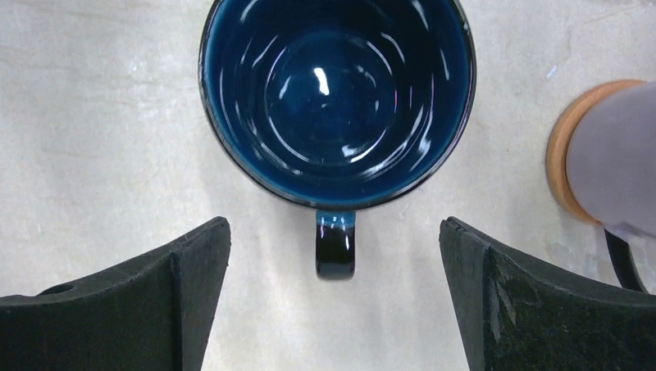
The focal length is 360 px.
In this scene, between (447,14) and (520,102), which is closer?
(447,14)

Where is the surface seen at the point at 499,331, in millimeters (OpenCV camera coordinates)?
(47, 40, 94)

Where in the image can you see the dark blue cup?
(337,83)

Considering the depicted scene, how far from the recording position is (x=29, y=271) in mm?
212

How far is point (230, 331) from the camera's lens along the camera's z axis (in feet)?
0.726

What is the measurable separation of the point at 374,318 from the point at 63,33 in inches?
9.53

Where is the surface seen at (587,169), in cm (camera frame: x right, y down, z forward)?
(14.0, -0.9, 18.7)

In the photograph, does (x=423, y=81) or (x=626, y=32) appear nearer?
(x=423, y=81)

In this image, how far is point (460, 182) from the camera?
0.701ft

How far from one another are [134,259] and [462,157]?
0.585 feet

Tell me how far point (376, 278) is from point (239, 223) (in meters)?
0.091

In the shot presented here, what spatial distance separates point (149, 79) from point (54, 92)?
0.053m

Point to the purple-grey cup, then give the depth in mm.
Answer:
[632, 157], 158 mm

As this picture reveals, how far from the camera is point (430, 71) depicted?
13.1 centimetres

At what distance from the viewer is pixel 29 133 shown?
0.663ft

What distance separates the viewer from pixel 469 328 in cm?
11.6

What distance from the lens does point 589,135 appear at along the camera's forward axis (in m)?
0.187

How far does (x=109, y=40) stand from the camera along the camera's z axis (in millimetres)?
197
